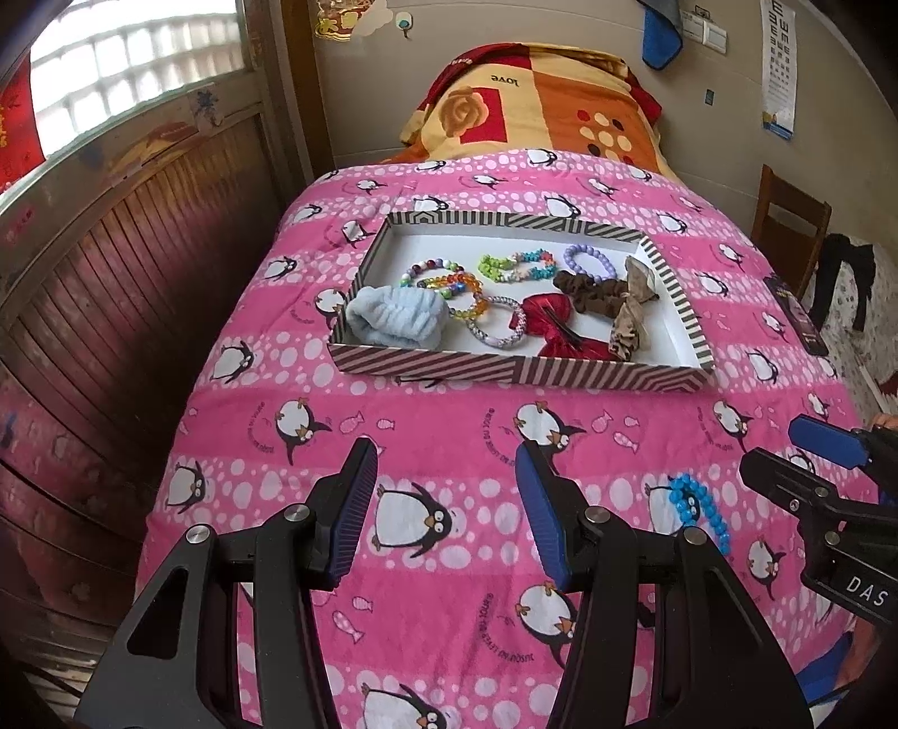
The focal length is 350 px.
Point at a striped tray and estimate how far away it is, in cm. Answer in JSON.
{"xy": [505, 372], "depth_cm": 25.9}
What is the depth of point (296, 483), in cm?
22.5
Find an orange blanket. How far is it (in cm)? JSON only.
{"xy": [534, 112], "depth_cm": 52.2}
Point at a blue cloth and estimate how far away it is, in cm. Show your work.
Position in the image: (396, 321)
Endpoints: (345, 313), (448, 320)
Apparent size = sqrt((448 - 345)^2 + (320 - 313)^2) = 103 px
Real size ≈ 8.8 cm
Distance = focal length * real size / apparent size = 350 * 8.8 / 103 = 29.9 cm
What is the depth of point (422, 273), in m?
0.365
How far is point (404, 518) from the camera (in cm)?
21.1
